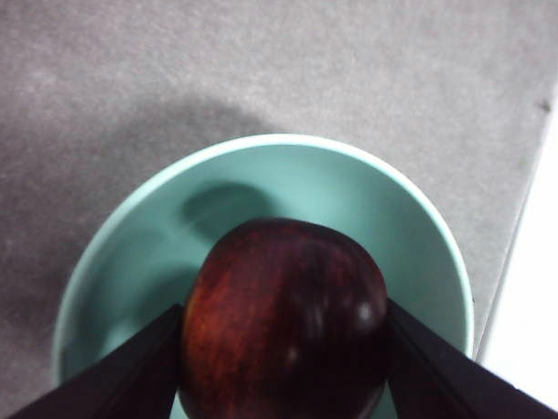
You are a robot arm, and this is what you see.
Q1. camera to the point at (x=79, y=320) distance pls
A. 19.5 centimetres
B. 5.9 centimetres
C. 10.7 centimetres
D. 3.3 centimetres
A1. C.

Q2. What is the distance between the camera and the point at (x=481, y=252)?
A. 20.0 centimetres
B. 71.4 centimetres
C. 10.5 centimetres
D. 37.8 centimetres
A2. A.

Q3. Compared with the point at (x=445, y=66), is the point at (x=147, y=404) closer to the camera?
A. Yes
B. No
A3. A.

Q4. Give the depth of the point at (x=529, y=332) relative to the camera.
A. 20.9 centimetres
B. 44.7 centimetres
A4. A.

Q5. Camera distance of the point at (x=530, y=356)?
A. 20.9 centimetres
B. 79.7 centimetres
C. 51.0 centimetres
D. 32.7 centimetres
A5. A.

